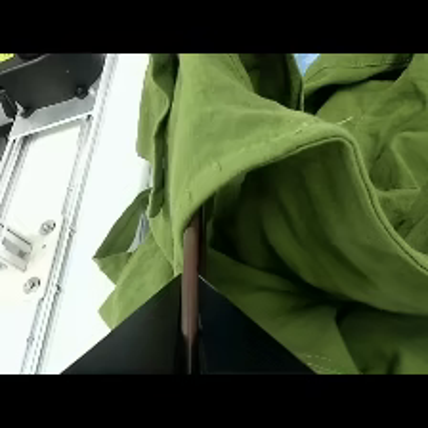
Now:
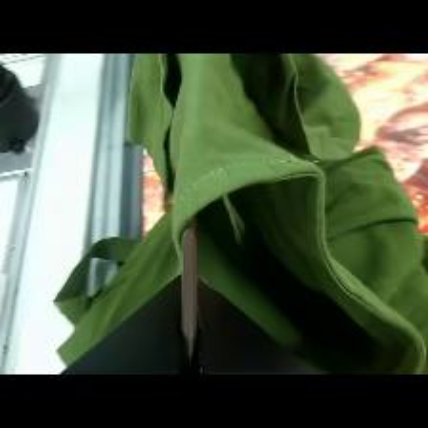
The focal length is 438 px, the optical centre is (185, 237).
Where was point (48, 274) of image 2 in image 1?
[101, 214]
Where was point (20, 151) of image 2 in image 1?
[83, 96]
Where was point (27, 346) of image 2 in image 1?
[76, 286]
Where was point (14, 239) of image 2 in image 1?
[73, 182]
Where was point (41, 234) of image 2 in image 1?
[97, 174]
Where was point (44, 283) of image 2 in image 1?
[97, 223]
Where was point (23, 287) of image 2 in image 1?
[78, 228]
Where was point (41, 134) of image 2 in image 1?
[105, 77]
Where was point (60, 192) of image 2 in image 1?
[118, 131]
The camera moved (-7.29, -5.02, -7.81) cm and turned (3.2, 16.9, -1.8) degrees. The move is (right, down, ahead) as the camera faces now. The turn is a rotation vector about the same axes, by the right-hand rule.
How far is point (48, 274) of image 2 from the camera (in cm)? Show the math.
Match in image 1: (101, 214)
Lens distortion: small
Without the rotation = (101, 214) rotated by (-3.2, -16.9, 1.8) degrees = (-45, 232)
Parallax in x = -45 - 48 = -93 px
Pixels from centre = -45 - 185 = -230 px
Depth = (focal length * move right - pixels from centre * move ahead) / parallax = (438 * (-7.29) - (-230) * (-7.81)) / (-93) = (-3193.02 - 1796.3) / (-93) = -4989.32 / (-93) = 53.6 cm
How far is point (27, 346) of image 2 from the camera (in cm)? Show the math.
Match in image 1: (76, 286)
Lens distortion: small
Without the rotation = (76, 286) rotated by (-3.2, -16.9, 1.8) degrees = (-81, 313)
Parallax in x = -81 - 27 = -108 px
Pixels from centre = -81 - 185 = -266 px
Depth = (focal length * move right - pixels from centre * move ahead) / parallax = (438 * (-7.29) - (-266) * (-7.81)) / (-108) = (-3193.02 - 2077.46) / (-108) = -5270.48 / (-108) = 48.8 cm
